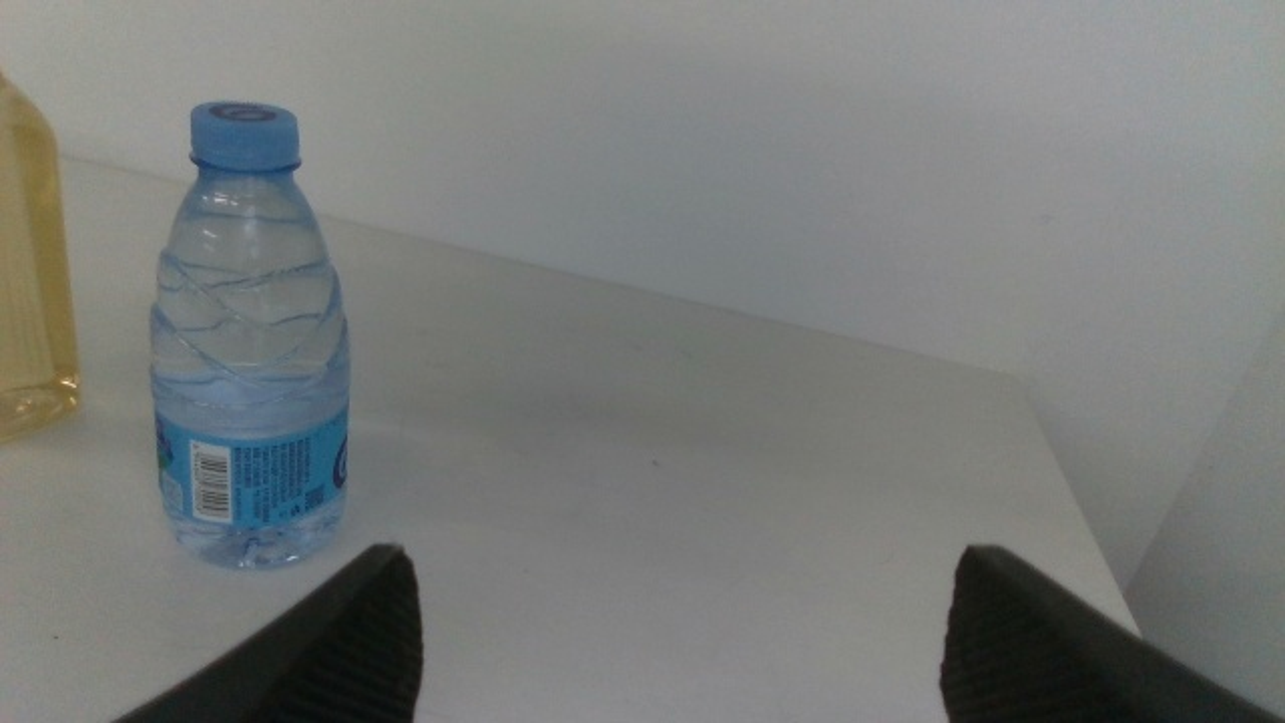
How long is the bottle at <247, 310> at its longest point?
0.166 m.
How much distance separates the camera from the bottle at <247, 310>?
0.302 m.
